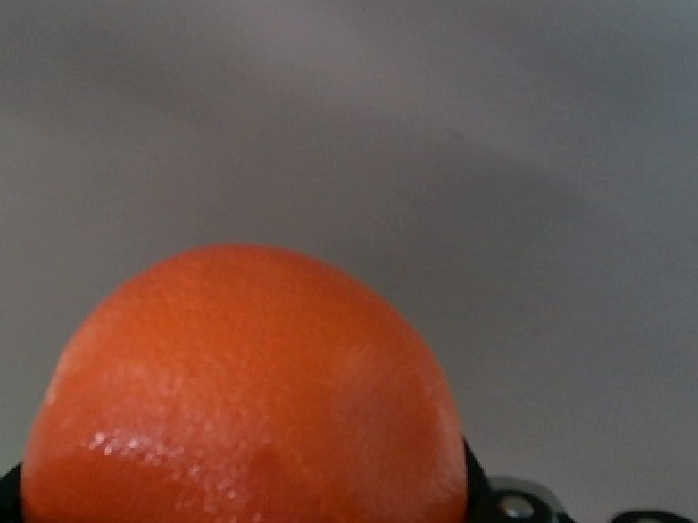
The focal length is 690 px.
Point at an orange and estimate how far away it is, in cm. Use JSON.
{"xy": [245, 445], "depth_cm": 9.8}
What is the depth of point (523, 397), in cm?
33.6
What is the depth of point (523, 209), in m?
0.283
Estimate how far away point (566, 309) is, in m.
0.308
